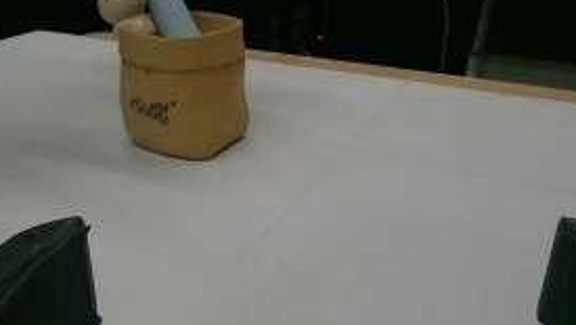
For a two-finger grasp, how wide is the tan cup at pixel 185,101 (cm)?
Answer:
7.9 cm
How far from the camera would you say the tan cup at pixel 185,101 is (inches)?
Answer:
10.7 in
